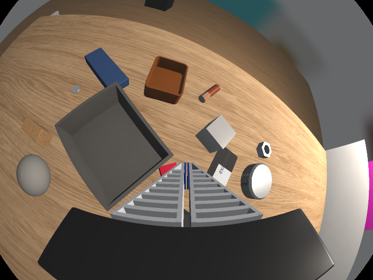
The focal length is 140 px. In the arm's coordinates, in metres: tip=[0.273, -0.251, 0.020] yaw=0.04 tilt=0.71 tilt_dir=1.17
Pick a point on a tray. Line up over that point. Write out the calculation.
Tray: pixel (165, 80)
Where the gripper would land if lowered straight down: (163, 171)
Gap right in the image ≈ -0.003 m
Gap up in the image ≈ 0.189 m
Image right, in the arm's axes = (cos(yaw), sin(yaw)) = (cos(0.04), sin(0.04)) = (0.999, 0.040)
Image up, in the arm's axes = (-sin(yaw), cos(yaw)) = (-0.040, 0.999)
Move = gap right × image right + gap up × image up = -0.003 × (0.999, 0.040) + 0.189 × (-0.040, 0.999) = (-0.011, 0.189) m
Goal = tip + move = (0.273, -0.251) + (-0.011, 0.189) = (0.262, -0.062) m
Distance to move = √((-0.011)² + 0.189²) = 0.189 m
Already lined up (within 0.02 m)? 0.189 ≥ 0.02, so no
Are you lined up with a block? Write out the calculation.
Block: pixel (216, 134)
Where the gripper would land if lowered straight down: (163, 171)
Gap right in the image ≈ 0.084 m
Gap up in the image ≈ 0.062 m
Image right, in the arm's axes = (cos(yaw), sin(yaw)) = (cos(0.04), sin(0.04)) = (0.999, 0.040)
Image up, in the arm's axes = (-sin(yaw), cos(yaw)) = (-0.040, 0.999)
Move = gap right × image right + gap up × image up = 0.084 × (0.999, 0.040) + 0.062 × (-0.040, 0.999) = (0.081, 0.065) m
Goal = tip + move = (0.273, -0.251) + (0.081, 0.065) = (0.354, -0.186) m
Distance to move = √(0.081² + 0.065²) = 0.104 m
Lined up (within 0.02 m)? 0.104 ≥ 0.02, so no
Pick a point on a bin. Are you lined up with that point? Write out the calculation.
Bin: pixel (111, 145)
Where the gripper would land if lowered straight down: (163, 171)
Gap right in the image ≈ -0.092 m
Gap up in the image ≈ 0.039 m
Image right, in the arm's axes = (cos(yaw), sin(yaw)) = (cos(0.04), sin(0.04)) = (0.999, 0.040)
Image up, in the arm's axes = (-sin(yaw), cos(yaw)) = (-0.040, 0.999)
Move = gap right × image right + gap up × image up = -0.092 × (0.999, 0.040) + 0.039 × (-0.040, 0.999) = (-0.093, 0.035) m
Goal = tip + move = (0.273, -0.251) + (-0.093, 0.035) = (0.180, -0.216) m
Distance to move = √((-0.093)² + 0.035²) = 0.099 m
Lined up (within 0.02 m)? 0.099 ≥ 0.02, so no
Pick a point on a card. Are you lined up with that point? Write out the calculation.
Card: pixel (223, 165)
Where the gripper would land if lowered straight down: (163, 171)
Gap right in the image ≈ 0.128 m
Gap up in the image ≈ 0.012 m
Image right, in the arm's axes = (cos(yaw), sin(yaw)) = (cos(0.04), sin(0.04)) = (0.999, 0.040)
Image up, in the arm's axes = (-sin(yaw), cos(yaw)) = (-0.040, 0.999)
Move = gap right × image right + gap up × image up = 0.128 × (0.999, 0.040) + 0.012 × (-0.040, 0.999) = (0.127, 0.017) m
Goal = tip + move = (0.273, -0.251) + (0.127, 0.017) = (0.400, -0.234) m
Distance to move = √(0.127² + 0.017²) = 0.128 m
Lined up (within 0.02 m)? 0.128 ≥ 0.02, so no
